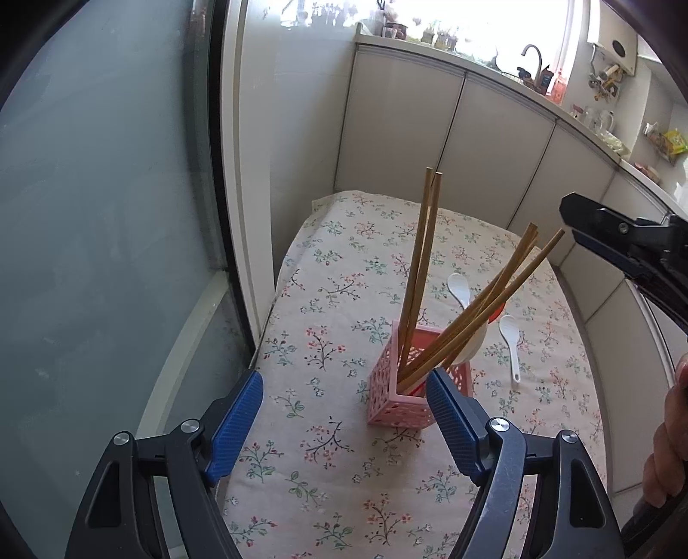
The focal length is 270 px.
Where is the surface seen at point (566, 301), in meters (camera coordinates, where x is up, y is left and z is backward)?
(0.001, -0.527, -0.472)

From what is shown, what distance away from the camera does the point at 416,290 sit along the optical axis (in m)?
0.202

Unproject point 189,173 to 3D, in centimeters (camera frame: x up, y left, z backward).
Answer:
(8.5, 10.3, -13.8)

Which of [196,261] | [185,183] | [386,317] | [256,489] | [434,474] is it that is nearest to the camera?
[185,183]

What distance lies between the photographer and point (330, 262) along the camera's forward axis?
41.5 centimetres

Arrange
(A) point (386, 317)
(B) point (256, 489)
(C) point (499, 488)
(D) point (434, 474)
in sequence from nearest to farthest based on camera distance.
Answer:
(C) point (499, 488) < (B) point (256, 489) < (D) point (434, 474) < (A) point (386, 317)

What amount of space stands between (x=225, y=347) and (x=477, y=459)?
0.247 m

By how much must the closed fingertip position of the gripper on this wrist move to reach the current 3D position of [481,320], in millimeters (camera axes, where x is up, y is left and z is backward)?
(21, -104, -53)

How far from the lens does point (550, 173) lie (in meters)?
0.754

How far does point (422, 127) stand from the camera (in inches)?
31.64

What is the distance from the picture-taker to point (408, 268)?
17.70 inches

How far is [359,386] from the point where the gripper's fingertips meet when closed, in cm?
17.9

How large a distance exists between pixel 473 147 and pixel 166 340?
1.088 m

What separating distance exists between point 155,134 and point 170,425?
184mm

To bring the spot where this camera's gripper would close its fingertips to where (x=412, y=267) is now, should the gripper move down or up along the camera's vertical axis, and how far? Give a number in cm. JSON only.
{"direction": "up", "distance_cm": 6.1}

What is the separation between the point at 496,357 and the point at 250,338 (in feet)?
1.133

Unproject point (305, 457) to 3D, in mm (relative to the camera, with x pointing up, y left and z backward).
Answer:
(-159, 41, -237)

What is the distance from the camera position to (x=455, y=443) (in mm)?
77

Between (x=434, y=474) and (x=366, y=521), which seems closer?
(x=366, y=521)

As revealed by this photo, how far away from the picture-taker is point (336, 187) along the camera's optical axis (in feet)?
3.576

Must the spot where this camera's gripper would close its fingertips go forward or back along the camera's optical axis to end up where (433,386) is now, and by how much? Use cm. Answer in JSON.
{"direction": "back", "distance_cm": 2.5}

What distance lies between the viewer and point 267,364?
28.7cm

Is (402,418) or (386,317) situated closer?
(402,418)

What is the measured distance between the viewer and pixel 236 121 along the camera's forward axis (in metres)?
0.132

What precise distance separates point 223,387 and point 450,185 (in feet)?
3.471

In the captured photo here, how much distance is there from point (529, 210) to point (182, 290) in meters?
1.251
